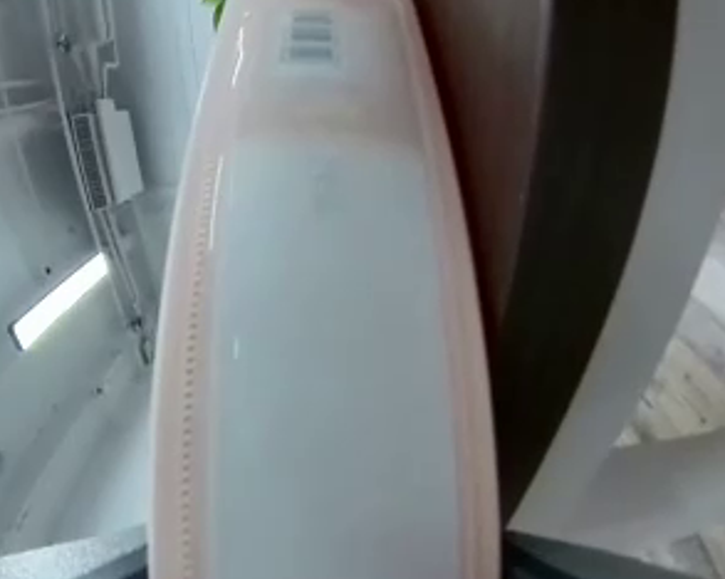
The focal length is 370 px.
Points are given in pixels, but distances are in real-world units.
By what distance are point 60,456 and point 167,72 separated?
365.3 cm

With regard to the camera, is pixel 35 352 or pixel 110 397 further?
pixel 110 397

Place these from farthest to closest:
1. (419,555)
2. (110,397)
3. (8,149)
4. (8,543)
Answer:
(110,397)
(8,149)
(8,543)
(419,555)

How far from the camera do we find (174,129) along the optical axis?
11.528 ft

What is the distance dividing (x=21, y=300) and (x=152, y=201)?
5.923ft

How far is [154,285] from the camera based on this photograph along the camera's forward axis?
430.8 centimetres

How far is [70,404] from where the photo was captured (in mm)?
2659

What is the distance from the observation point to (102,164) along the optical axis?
301.1cm

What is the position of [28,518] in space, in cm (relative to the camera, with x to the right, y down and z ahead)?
(-239.3, 157.6, 177.5)

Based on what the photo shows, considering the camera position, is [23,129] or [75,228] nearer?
[23,129]

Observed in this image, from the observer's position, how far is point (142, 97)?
10.871 feet

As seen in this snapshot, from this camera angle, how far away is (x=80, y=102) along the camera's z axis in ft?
9.381

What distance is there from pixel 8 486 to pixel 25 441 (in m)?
0.395

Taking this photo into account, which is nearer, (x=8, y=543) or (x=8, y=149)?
(x=8, y=543)

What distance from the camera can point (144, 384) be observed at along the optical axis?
3.586 meters

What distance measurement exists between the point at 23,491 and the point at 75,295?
1.562 metres

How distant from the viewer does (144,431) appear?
9.952 feet

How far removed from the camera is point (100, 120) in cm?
284.9

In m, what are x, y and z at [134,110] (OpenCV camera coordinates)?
(-2.302, -1.926, 3.364)

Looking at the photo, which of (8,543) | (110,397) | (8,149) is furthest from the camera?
(110,397)

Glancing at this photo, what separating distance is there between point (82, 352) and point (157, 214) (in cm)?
173.3

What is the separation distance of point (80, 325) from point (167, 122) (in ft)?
7.330

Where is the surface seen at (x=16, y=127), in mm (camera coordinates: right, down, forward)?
(-2923, -1512, 2401)
